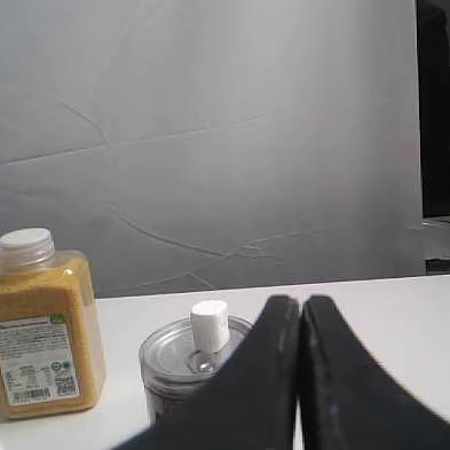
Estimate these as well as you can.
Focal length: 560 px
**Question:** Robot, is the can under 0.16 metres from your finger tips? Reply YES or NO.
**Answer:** NO.

